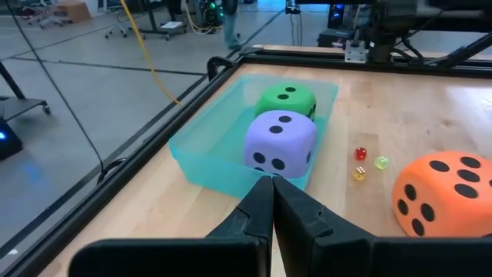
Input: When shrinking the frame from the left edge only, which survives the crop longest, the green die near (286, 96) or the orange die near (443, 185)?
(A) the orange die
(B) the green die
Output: (A)
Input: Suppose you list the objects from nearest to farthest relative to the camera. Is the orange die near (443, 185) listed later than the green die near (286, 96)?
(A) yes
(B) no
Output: (B)
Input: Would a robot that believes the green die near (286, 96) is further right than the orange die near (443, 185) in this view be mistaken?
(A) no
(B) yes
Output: (B)
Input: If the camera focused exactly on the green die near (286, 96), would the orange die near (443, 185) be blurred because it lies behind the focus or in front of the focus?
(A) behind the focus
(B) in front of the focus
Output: (B)
